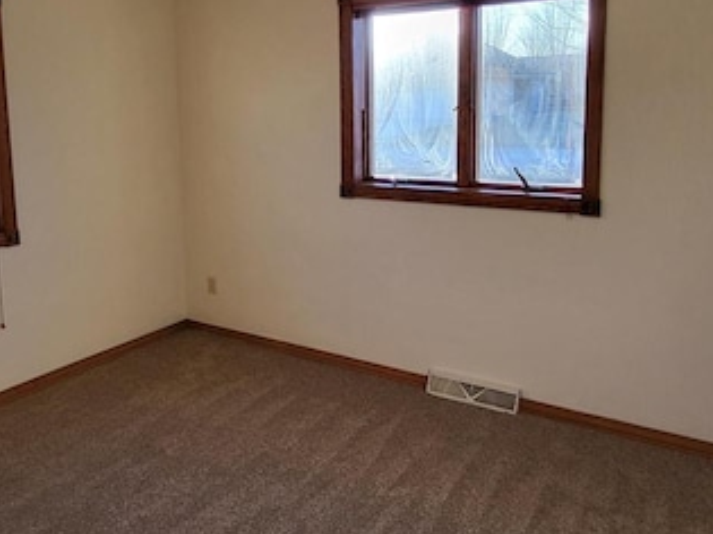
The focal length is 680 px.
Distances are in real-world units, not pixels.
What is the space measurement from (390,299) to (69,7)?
2.36 metres

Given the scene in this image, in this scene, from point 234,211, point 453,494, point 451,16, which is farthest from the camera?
point 234,211

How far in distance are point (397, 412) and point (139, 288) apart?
176 centimetres

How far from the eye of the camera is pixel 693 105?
2996mm

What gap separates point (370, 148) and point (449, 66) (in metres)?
0.60

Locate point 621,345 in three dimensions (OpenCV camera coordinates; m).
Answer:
(1.11, 0.32, 3.36)

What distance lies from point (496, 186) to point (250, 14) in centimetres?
169

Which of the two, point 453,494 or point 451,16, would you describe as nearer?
point 453,494

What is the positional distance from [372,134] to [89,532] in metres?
2.39

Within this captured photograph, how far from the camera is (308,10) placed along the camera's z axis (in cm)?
364

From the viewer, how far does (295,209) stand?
398 centimetres

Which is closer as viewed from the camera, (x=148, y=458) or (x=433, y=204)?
(x=148, y=458)

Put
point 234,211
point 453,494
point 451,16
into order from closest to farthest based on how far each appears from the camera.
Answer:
point 453,494
point 451,16
point 234,211

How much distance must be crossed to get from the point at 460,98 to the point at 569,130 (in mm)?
508

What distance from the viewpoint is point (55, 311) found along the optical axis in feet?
11.8

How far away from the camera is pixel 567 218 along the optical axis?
332 centimetres

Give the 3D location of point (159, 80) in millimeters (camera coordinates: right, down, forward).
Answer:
(-1229, -1169, 4042)

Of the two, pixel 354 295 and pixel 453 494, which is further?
pixel 354 295

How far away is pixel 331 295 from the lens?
3996mm

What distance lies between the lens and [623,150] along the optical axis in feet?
10.3

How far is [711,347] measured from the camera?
3199 millimetres

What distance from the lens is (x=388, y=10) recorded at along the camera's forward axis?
11.5ft

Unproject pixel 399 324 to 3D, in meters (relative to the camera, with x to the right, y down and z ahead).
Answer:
(0.20, 0.30, 3.83)
